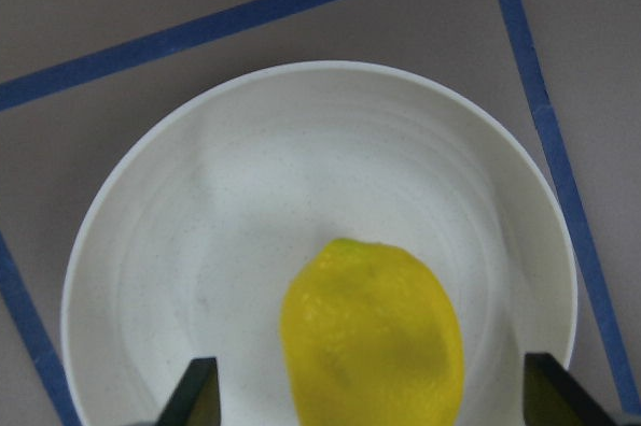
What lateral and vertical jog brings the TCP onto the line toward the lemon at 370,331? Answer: Right by 0.1 cm; up by 1.0 cm.
